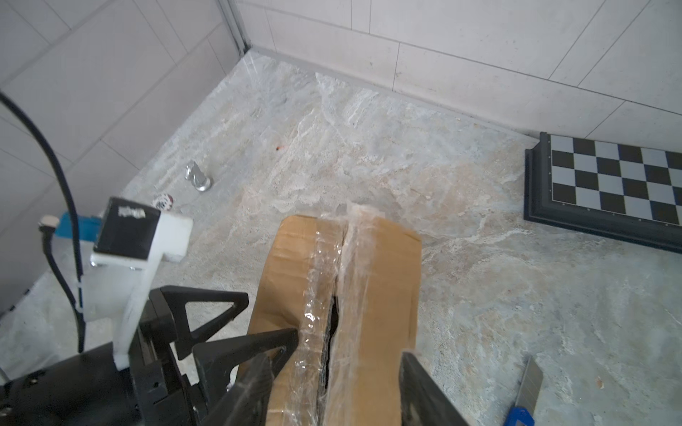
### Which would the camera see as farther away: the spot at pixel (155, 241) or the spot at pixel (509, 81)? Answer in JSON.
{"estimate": "spot at pixel (509, 81)"}

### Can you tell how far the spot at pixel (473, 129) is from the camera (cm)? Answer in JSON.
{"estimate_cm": 45.2}

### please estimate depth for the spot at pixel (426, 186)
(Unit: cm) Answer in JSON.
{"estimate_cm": 40.8}

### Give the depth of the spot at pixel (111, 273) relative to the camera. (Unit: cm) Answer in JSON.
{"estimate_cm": 13.4}

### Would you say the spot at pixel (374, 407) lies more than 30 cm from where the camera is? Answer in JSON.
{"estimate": false}

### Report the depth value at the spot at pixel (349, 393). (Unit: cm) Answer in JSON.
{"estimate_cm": 14.5}

